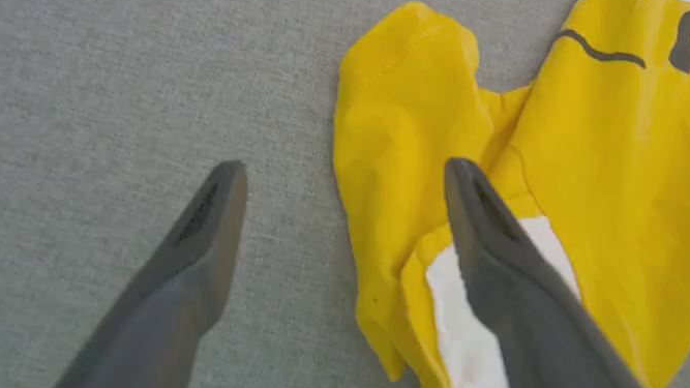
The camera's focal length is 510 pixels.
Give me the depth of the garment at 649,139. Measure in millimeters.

204

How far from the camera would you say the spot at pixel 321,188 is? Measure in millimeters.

177

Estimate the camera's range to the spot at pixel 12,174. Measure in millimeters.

152

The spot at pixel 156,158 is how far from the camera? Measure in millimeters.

165

